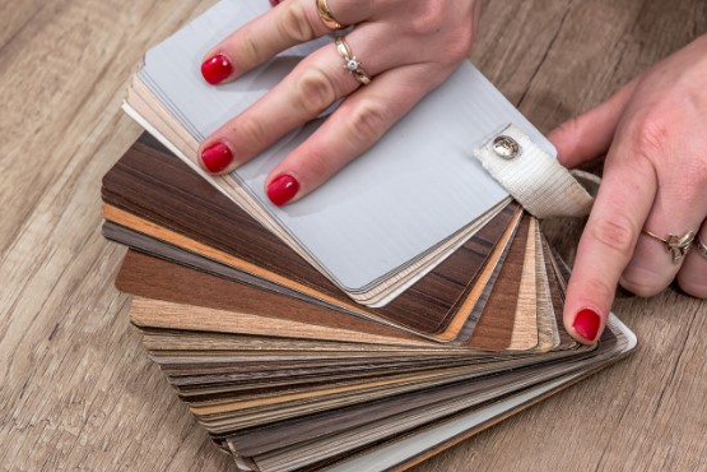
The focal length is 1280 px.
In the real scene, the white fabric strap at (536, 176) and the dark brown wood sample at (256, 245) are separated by 4 inches, point to point.
